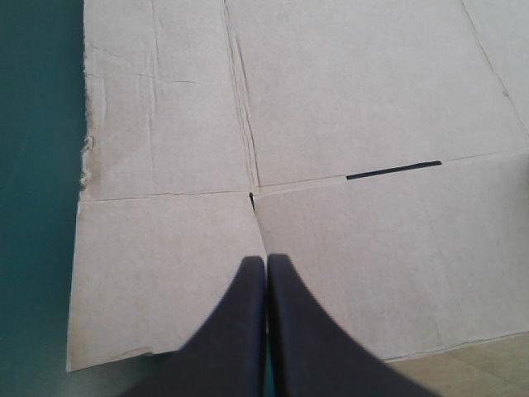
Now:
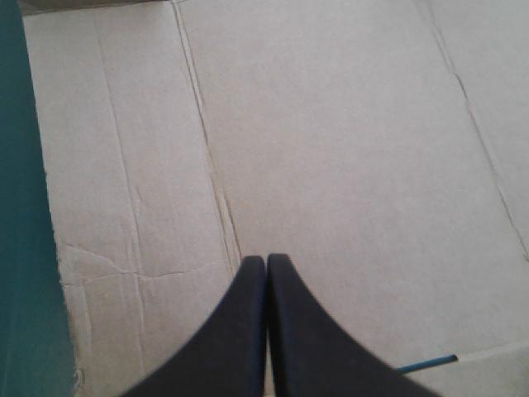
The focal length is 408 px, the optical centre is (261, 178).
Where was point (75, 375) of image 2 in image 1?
[86, 140]
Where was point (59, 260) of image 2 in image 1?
[85, 57]
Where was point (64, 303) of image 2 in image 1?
[84, 89]
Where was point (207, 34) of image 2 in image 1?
out of view
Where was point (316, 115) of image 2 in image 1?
out of view
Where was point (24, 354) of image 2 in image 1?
[40, 123]
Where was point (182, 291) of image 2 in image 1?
[190, 92]
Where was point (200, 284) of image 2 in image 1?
[206, 89]
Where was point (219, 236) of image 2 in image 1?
[227, 59]
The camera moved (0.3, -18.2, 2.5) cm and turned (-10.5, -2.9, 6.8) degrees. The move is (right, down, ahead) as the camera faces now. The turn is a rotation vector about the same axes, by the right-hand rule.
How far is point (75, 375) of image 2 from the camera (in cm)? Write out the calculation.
Match in image 1: (86, 140)
Lens distortion: small
With the camera's turn undone = (86, 140) rotated by (10.5, 2.9, -6.8) degrees = (97, 85)
Parallax in y = 85 - 375 = -290 px
Pixels from centre = 85 - 178 = -93 px
Depth = (focal length × move down - pixels from centre × move ahead) / parallax = (408 × (-18.2) - (-93) × 2.5) / (-290) = (-7425.6 - (-232.5)) / (-290) = -7193.1 / (-290) = 24.8 cm
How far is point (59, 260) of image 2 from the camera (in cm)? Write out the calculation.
Match in image 1: (85, 57)
Lens distortion: small
With the camera's turn undone = (85, 57) rotated by (10.5, 2.9, -6.8) degrees = (80, -4)
Parallax in y = -4 - 260 = -264 px
Pixels from centre = -4 - 178 = -182 px
Depth = (focal length × move down - pixels from centre × move ahead) / parallax = (408 × (-18.2) - (-182) × 2.5) / (-264) = (-7425.6 - (-455)) / (-264) = -6970.6 / (-264) = 26.4 cm
